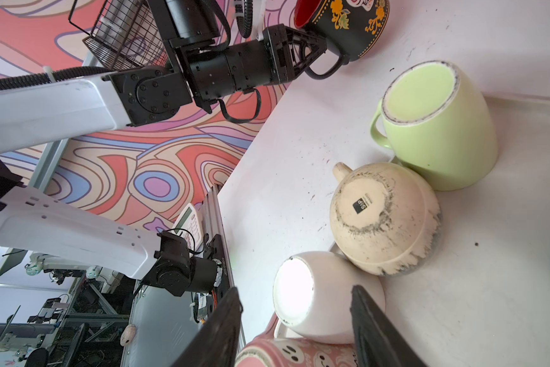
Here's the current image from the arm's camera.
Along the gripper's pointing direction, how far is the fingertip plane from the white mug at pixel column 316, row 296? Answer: 0.051 metres
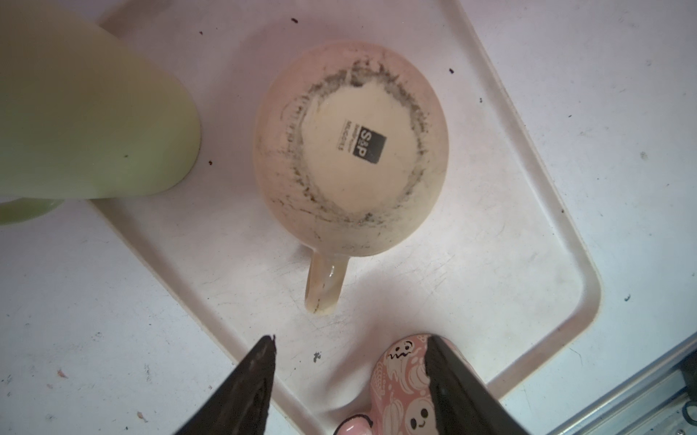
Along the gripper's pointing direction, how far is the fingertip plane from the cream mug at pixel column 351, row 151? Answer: 0.030 metres
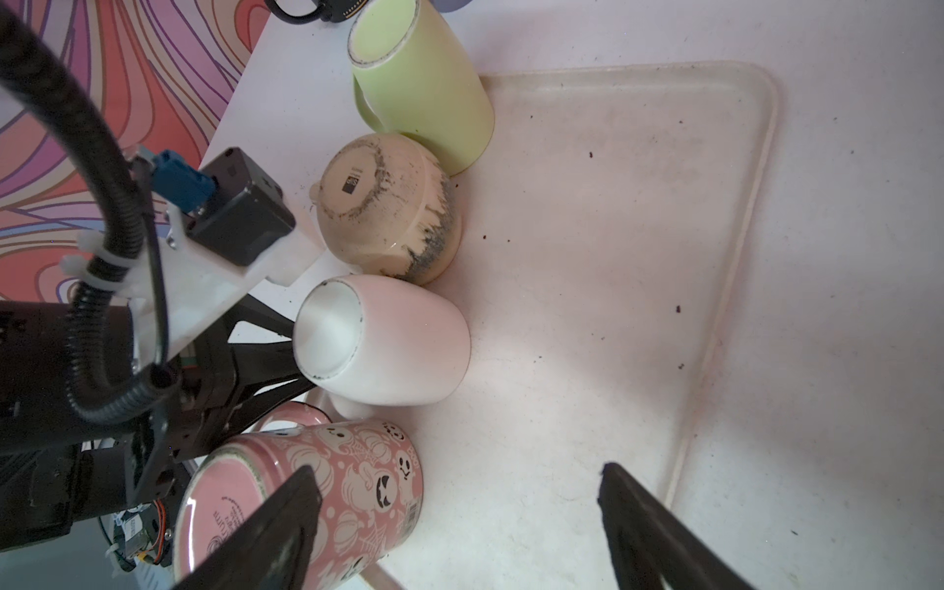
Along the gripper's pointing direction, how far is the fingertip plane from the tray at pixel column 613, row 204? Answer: 0.162 metres
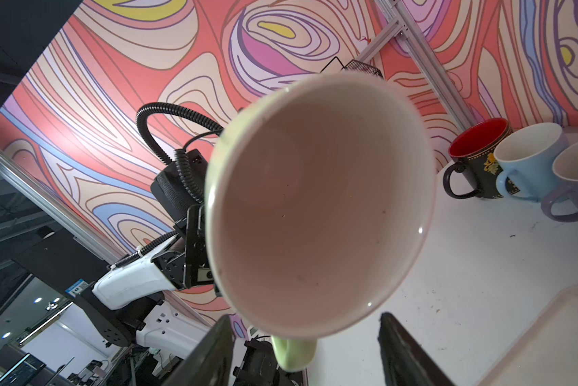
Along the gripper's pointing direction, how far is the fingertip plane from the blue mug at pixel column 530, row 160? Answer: 0.261 metres
